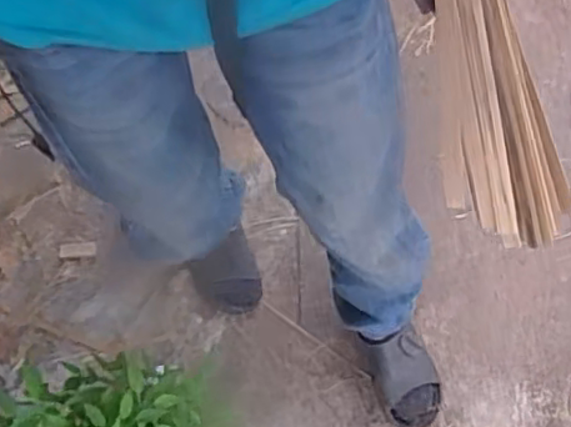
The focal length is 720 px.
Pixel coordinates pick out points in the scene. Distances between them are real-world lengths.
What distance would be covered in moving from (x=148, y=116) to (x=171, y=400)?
34.9 cm

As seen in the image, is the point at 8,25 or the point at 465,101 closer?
the point at 8,25

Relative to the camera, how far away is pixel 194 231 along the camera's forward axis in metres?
0.787

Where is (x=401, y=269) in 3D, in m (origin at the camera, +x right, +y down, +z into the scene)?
(0.127, 0.061, 0.771)

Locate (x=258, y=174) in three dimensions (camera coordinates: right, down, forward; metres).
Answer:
(-0.048, -0.072, 1.367)

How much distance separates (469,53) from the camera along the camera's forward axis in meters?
0.654

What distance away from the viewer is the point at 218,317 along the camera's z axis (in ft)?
4.124

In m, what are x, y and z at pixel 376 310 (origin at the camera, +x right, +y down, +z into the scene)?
(0.122, 0.128, 0.939)

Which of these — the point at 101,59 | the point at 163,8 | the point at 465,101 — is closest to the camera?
the point at 163,8

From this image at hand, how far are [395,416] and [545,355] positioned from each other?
30.2cm

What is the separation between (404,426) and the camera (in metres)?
1.100

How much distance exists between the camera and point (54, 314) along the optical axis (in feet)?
4.074

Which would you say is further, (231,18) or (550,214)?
(550,214)

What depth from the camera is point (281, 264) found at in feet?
4.288

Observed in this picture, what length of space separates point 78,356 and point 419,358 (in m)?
0.560

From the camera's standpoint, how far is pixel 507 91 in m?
0.646

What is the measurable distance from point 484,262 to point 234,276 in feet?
1.460

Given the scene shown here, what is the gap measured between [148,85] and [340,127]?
17.2cm

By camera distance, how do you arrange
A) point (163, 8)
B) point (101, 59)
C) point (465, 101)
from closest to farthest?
point (163, 8)
point (101, 59)
point (465, 101)

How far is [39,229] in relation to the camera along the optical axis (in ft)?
4.241

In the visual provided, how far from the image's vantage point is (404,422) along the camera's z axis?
1.100 metres
